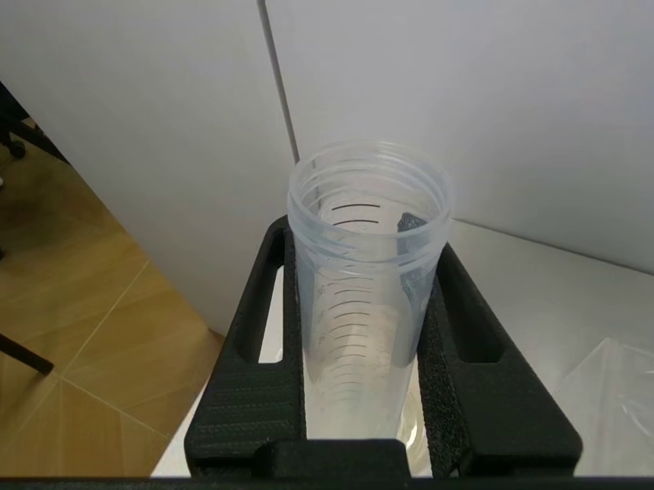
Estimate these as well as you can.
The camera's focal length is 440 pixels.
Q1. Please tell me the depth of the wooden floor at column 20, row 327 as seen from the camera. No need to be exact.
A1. The wooden floor at column 20, row 327 appears at a camera distance of 49 in.

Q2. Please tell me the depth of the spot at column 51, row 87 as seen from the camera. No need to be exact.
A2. The spot at column 51, row 87 appears at a camera distance of 19 in.

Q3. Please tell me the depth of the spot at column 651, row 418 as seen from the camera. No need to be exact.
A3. The spot at column 651, row 418 appears at a camera distance of 10 in.

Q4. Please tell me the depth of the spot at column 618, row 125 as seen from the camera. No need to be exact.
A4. The spot at column 618, row 125 appears at a camera distance of 9 in.

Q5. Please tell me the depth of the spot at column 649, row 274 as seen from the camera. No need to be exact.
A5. The spot at column 649, row 274 appears at a camera distance of 12 in.

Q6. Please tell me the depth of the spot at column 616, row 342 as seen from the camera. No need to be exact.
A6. The spot at column 616, row 342 appears at a camera distance of 11 in.

